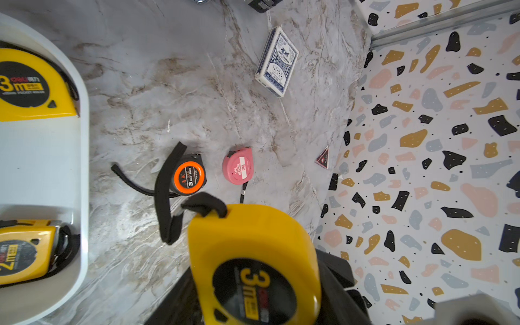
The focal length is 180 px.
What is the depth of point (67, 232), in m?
0.212
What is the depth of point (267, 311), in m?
0.065
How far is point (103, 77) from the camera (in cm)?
21.2
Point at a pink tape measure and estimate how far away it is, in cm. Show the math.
Position in the image: (237, 165)
Opposite edges: (224, 177), (252, 174)
Size in the image = sqrt((252 - 224)^2 + (177 - 174)^2) = 28 px
Actual size: about 5.4 cm
Depth = focal length * actual size / size in the image = 180 * 5.4 / 28 = 34.7 cm
